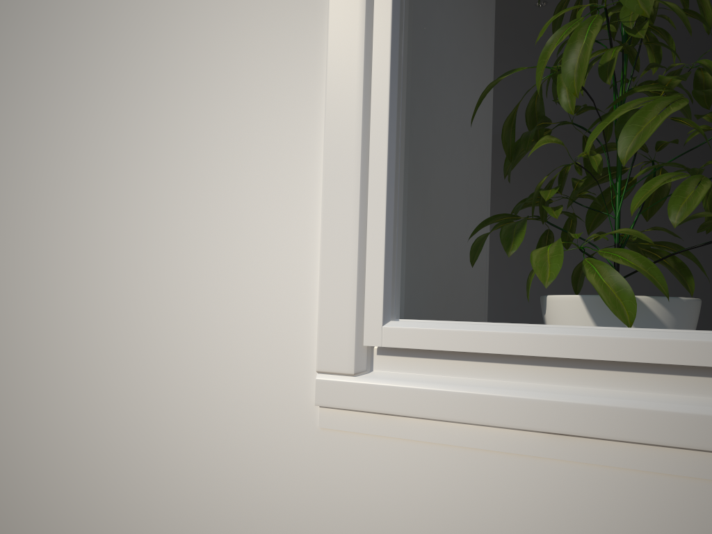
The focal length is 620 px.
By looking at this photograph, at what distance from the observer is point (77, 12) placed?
770 mm

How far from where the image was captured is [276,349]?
0.61 metres

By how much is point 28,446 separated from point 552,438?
0.64 metres

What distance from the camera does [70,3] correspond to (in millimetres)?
776

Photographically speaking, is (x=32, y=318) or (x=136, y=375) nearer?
(x=136, y=375)

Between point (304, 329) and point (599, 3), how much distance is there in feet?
10.9

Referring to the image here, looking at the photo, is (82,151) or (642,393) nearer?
(642,393)

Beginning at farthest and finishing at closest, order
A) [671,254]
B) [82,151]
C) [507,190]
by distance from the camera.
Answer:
[507,190] → [82,151] → [671,254]

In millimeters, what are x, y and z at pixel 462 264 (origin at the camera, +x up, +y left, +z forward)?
(47, -186, 1083)

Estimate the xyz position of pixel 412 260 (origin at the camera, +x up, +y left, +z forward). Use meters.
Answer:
(0.04, -0.08, 0.88)

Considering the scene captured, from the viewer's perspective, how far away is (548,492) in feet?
1.61

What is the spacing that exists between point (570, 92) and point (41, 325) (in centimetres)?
67

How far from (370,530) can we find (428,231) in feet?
1.62

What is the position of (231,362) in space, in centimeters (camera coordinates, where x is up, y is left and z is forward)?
(-7, 13, 64)

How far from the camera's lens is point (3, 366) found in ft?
2.65

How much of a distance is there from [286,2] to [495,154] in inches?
208

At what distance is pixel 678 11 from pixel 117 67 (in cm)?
61

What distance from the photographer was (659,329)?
47 centimetres

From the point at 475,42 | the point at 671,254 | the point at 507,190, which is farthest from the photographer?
the point at 507,190

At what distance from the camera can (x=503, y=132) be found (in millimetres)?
691

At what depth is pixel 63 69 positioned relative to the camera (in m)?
0.78

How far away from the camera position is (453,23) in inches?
40.3
